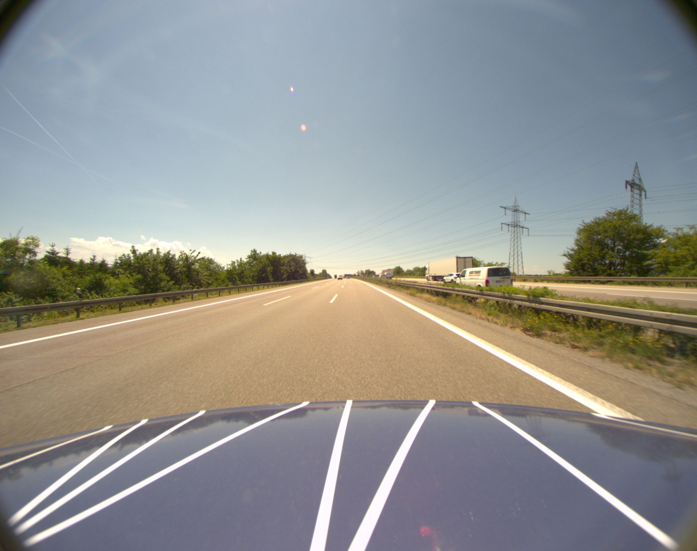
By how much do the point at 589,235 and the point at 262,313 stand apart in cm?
3682

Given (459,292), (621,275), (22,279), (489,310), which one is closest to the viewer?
(489,310)

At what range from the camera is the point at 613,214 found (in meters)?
26.9

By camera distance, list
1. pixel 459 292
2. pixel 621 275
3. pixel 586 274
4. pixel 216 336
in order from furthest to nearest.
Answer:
pixel 586 274, pixel 621 275, pixel 459 292, pixel 216 336

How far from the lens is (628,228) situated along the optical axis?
81.3 feet

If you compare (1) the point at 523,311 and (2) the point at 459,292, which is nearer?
(1) the point at 523,311

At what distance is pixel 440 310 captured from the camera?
10.9 meters

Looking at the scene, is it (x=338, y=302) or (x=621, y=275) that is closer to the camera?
(x=338, y=302)

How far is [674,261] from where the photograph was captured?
68.5ft

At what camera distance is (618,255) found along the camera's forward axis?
82.9 feet

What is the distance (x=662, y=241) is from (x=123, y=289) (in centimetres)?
4742

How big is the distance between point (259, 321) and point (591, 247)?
36.3m

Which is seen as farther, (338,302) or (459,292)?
(338,302)

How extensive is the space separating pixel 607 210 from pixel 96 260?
76993 mm

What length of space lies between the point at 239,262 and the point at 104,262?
22.6 m

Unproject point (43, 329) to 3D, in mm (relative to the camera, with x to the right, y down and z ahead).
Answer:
(-11581, 1940, 9256)

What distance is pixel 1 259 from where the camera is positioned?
1297cm

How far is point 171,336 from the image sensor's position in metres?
7.38

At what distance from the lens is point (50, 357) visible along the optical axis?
223 inches

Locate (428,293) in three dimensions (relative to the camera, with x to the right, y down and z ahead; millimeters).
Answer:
(5500, 1094, 17043)

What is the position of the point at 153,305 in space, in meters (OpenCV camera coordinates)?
(-12.83, 1.78, 16.00)

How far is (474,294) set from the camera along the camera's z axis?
1052 cm

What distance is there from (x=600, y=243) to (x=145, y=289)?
44532 millimetres
